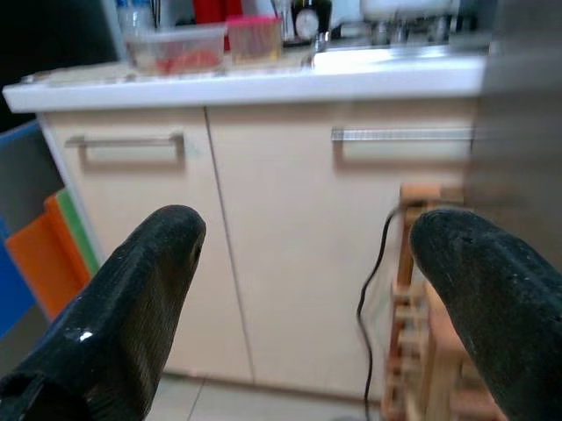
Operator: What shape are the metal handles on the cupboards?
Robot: Long, straight horizontal bars
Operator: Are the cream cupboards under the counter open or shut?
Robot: They are shut
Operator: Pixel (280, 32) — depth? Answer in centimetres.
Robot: Estimated at 59.7 centimeters.
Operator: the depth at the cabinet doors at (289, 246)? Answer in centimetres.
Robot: 62.5 centimeters from the camera.
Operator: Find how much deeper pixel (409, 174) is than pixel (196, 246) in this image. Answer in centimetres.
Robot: That's about 41.6 centimeters.
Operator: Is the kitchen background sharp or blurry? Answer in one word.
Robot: Blurry
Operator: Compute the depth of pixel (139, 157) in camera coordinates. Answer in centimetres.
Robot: Estimated at 59.6 centimeters.
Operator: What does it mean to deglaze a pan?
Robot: Loosening browned bits with liquid
